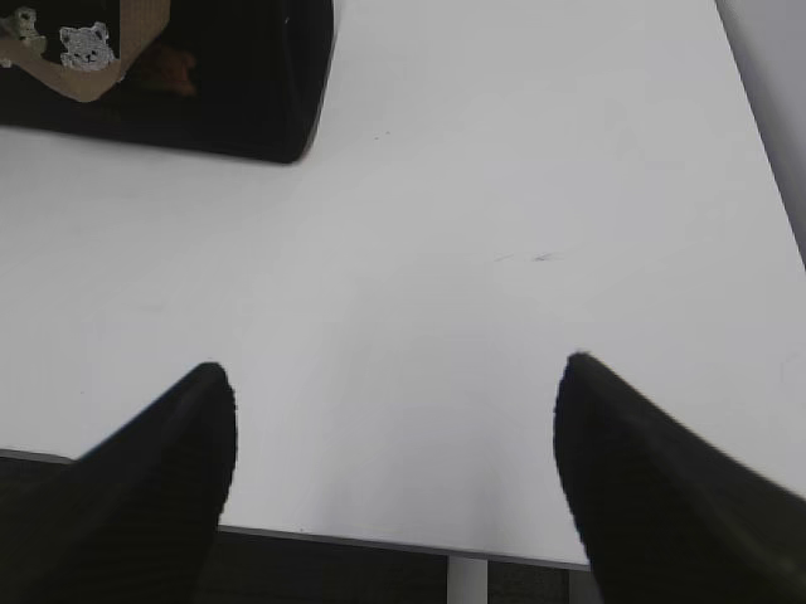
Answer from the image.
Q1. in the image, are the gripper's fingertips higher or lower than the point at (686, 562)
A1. higher

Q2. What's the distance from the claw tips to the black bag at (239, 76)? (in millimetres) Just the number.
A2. 289

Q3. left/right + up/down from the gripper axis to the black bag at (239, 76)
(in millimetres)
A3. left: 86 and up: 32

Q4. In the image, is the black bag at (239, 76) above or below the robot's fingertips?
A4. above

